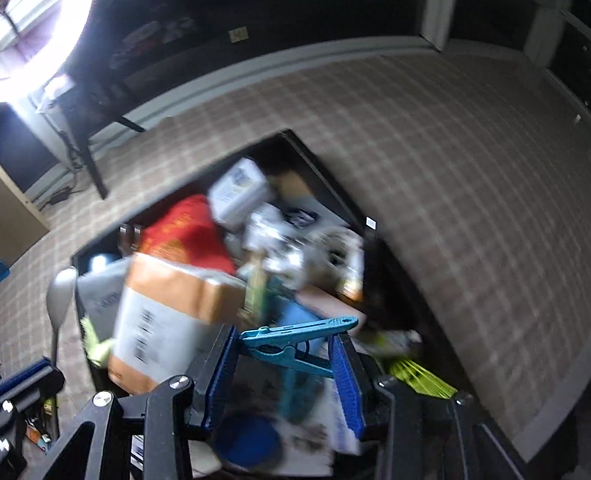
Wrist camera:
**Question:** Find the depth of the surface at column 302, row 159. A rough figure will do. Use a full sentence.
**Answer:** Seen from the camera, the surface at column 302, row 159 lies at a depth of 29 cm.

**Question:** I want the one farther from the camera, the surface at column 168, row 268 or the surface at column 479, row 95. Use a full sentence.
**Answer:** Between the surface at column 168, row 268 and the surface at column 479, row 95, the greater distance from the camera belongs to the surface at column 479, row 95.

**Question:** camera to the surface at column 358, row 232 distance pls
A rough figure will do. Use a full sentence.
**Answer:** The surface at column 358, row 232 lies at roughly 25 cm from the camera.

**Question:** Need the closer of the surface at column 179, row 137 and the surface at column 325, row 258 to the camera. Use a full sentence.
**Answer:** Of the surface at column 179, row 137 and the surface at column 325, row 258, the lower depth value goes to the surface at column 325, row 258.

